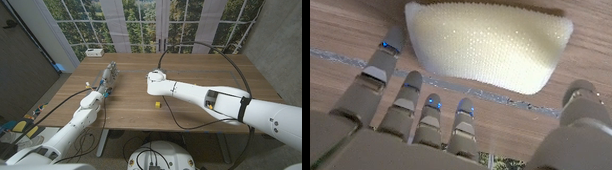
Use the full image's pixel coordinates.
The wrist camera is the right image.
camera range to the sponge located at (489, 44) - 15.6 cm
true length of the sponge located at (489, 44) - 10.5 cm
